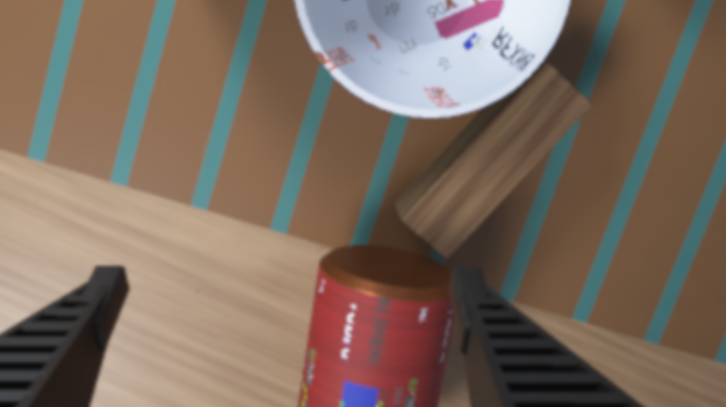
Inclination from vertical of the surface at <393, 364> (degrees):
83 deg
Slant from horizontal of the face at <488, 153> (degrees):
0 deg
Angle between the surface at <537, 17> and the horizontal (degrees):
72 deg
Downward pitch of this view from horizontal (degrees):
77 deg
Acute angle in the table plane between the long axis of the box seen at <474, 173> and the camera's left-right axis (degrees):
48 deg
